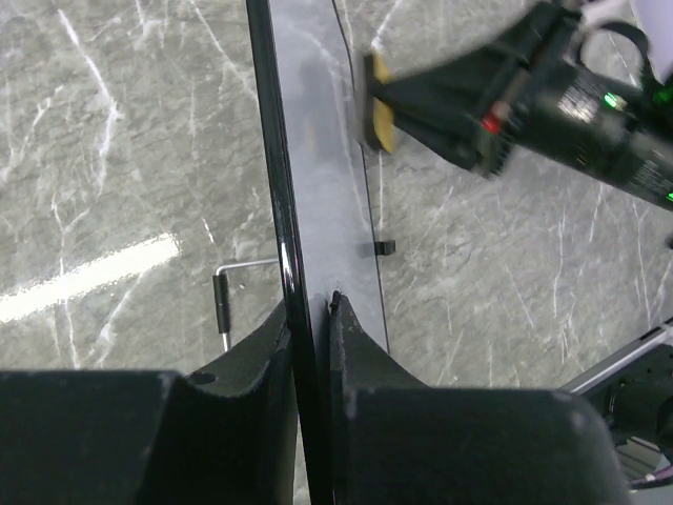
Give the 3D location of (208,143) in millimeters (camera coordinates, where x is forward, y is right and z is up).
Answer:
(379, -117, 103)

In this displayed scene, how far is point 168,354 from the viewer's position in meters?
0.36

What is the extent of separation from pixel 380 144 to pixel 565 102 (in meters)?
0.12

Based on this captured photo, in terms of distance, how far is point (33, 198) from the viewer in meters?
0.34

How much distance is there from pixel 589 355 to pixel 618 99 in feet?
1.18

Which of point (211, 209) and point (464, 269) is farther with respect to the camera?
point (464, 269)

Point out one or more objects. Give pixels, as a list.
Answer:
- whiteboard (320, 137)

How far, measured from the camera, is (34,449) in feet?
0.10

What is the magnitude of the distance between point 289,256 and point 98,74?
34.4cm

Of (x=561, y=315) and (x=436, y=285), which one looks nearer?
(x=436, y=285)

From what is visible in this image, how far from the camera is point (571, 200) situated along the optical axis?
0.49 m

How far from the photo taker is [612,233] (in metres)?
0.51

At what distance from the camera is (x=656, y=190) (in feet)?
0.78

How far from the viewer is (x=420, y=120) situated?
285 millimetres

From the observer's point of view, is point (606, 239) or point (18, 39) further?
point (606, 239)

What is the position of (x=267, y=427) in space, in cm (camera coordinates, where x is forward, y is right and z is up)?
(7.4, -1.2, -3.1)

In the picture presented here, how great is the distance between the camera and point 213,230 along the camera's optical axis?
378 mm

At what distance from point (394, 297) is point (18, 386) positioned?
0.40m
